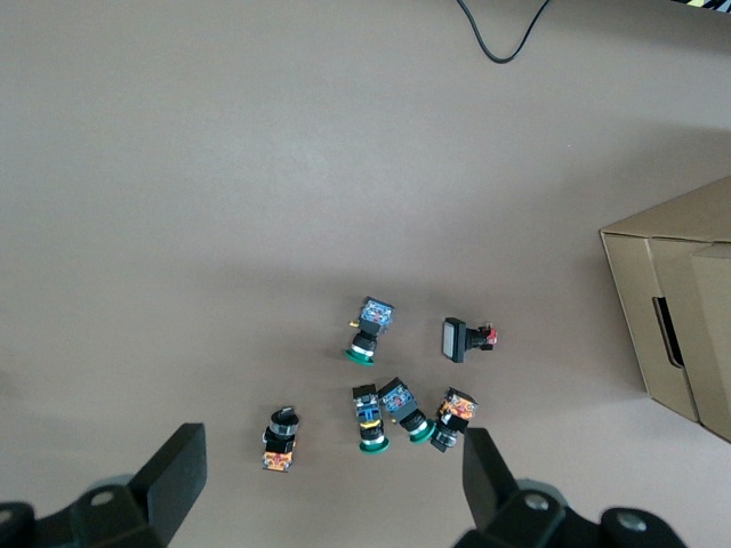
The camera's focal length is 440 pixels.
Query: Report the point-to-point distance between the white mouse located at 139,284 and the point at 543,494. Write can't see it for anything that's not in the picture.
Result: can't see it
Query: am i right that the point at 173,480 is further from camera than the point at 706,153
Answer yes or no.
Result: No.
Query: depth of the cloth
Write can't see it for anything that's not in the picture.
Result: can't see it
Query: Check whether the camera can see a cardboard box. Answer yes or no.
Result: Yes.
